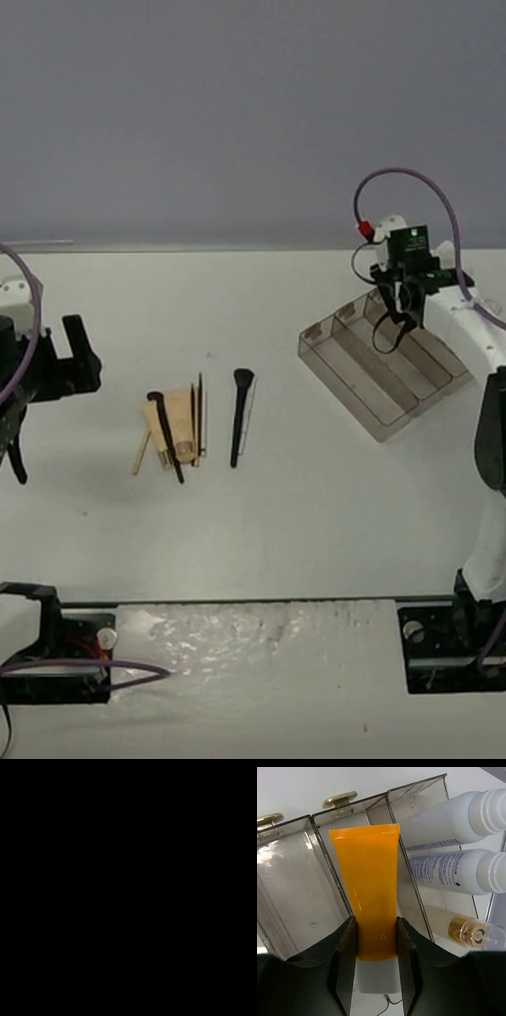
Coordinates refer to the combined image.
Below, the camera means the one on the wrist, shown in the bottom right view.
est. distance the spot at pixel (474, 976) to the white cap located at (378, 976) - 4.4 inches
closer to viewer the white cap located at (378, 976) vs the spot at pixel (305, 786) - the white cap located at (378, 976)
measured distance the spot at pixel (324, 956) to the spot at pixel (420, 906) - 7.1 inches
the spot at pixel (474, 976)-the spot at pixel (380, 991) closer to camera - the spot at pixel (474, 976)
